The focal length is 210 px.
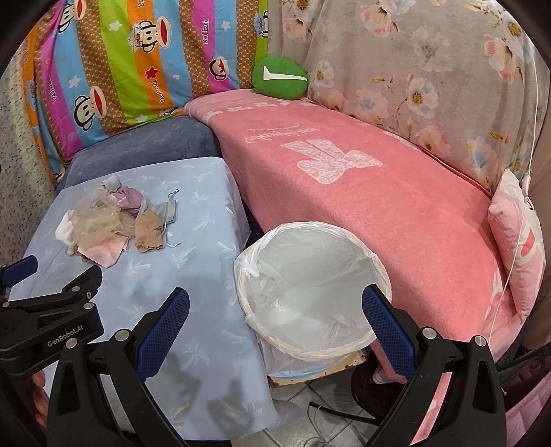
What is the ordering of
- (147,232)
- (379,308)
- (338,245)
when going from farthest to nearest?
(338,245) > (147,232) > (379,308)

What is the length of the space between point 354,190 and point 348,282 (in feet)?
0.677

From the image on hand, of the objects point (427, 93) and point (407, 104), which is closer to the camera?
point (427, 93)

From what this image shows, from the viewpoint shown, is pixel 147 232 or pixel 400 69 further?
pixel 400 69

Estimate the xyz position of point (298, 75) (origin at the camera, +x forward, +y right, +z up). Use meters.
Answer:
(1.046, 0.128, 0.956)

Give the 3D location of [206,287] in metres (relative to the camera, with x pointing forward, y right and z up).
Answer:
(0.311, -0.110, -0.087)

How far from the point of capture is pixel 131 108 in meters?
0.762

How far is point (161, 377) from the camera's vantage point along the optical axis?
7.96 inches

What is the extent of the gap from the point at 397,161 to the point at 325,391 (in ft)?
3.247

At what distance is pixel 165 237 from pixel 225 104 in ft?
2.815

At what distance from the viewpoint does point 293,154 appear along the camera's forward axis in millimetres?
543

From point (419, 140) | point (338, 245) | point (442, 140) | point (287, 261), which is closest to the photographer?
point (338, 245)

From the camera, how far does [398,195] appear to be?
18.24 inches

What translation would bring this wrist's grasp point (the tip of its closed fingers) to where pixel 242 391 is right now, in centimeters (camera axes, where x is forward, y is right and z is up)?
(7.9, -4.4, -16.4)

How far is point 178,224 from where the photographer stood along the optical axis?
0.402 metres

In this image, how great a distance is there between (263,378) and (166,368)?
13.2 cm

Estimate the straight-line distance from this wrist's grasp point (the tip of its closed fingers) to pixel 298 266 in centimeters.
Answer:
35.4

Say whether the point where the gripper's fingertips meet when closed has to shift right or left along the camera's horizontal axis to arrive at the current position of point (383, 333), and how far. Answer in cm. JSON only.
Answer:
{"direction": "right", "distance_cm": 4.8}

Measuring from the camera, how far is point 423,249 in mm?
346

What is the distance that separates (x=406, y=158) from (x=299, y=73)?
0.883 meters

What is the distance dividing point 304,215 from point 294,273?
0.443ft

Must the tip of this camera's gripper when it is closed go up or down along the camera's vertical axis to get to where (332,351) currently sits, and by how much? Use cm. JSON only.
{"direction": "down", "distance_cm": 11.9}

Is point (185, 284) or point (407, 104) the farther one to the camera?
point (407, 104)

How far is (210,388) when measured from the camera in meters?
0.206

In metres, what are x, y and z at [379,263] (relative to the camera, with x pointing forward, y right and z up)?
(0.346, 0.182, -0.057)

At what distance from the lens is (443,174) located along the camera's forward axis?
589 mm

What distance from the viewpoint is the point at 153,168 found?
21.74 inches
